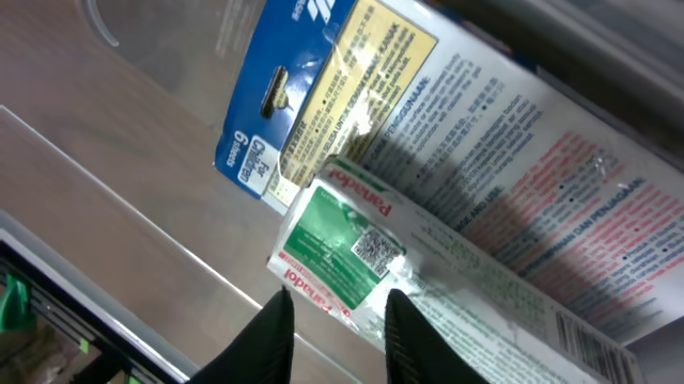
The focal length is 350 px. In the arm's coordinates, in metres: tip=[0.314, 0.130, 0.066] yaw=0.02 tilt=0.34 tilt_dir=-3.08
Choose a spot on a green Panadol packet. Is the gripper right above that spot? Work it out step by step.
Green Panadol packet: at (337, 251)
Going straight down, the gripper lands at: (359, 273)
Gap right in the picture ~ -0.008 m
Gap up in the picture ~ 0.007 m
Picture right, in the arm's axes = (cos(yaw), sin(yaw)) = (cos(0.02), sin(0.02)) = (1.000, 0.020)
Picture up, in the arm's axes = (-sin(yaw), cos(yaw)) = (-0.020, 1.000)
Move = gap right * picture right + gap up * picture up = -0.008 * (1.000, 0.020) + 0.007 * (-0.020, 1.000) = (-0.008, 0.007) m
Goal = tip + move = (0.314, 0.130) + (-0.008, 0.007) = (0.306, 0.137) m
Distance to move = sqrt((-0.008)**2 + 0.007**2) = 0.011 m
Lined up (within 0.02 m)? 0.011 < 0.02, so yes
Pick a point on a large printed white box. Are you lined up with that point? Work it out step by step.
Large printed white box: at (534, 213)
Going straight down, the gripper lands at: (359, 273)
Gap right in the picture ~ 0.050 m
Gap up in the picture ~ 0.020 m
Picture right, in the arm's axes = (cos(yaw), sin(yaw)) = (cos(0.02), sin(0.02)) = (1.000, 0.020)
Picture up, in the arm's axes = (-sin(yaw), cos(yaw)) = (-0.020, 1.000)
Move = gap right * picture right + gap up * picture up = 0.050 * (1.000, 0.020) + 0.020 * (-0.020, 1.000) = (0.050, 0.021) m
Goal = tip + move = (0.314, 0.130) + (0.050, 0.021) = (0.364, 0.151) m
Distance to move = sqrt(0.050**2 + 0.021**2) = 0.054 m
Lined up (within 0.02 m)? 0.054 >= 0.02, so no
